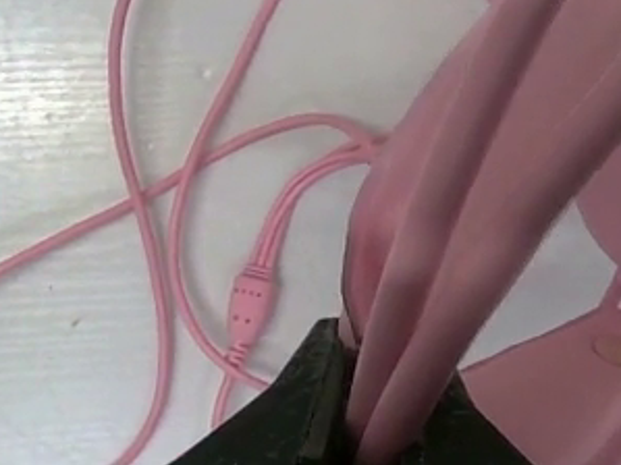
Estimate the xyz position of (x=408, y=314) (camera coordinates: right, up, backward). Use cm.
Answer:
(1.2, -1.0, -9.6)

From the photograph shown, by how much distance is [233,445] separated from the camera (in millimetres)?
90

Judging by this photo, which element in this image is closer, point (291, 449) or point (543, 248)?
point (291, 449)

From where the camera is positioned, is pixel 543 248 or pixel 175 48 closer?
pixel 175 48

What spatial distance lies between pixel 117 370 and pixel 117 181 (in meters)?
0.070

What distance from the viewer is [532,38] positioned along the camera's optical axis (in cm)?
10.3

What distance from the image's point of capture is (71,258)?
0.307m

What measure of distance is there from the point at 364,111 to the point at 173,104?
70 mm

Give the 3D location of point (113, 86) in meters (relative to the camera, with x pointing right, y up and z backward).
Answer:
(-0.068, 0.051, -0.297)

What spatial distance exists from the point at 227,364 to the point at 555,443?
0.501ft

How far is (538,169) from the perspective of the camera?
93 millimetres

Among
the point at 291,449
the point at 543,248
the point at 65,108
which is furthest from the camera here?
the point at 543,248

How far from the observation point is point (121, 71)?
301 millimetres

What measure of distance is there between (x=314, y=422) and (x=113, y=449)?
0.793 feet

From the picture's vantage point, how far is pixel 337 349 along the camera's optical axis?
4.95 inches

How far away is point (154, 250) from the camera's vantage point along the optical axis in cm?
30.9

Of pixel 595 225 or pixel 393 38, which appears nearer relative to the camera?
pixel 595 225

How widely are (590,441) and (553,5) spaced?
130mm

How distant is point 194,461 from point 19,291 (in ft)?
0.782

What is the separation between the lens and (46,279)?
0.306 meters

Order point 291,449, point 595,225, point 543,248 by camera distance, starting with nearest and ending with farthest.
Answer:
point 291,449, point 595,225, point 543,248

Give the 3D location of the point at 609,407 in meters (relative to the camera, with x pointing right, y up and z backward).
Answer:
(0.077, -0.046, -0.202)

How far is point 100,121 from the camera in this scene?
301 mm
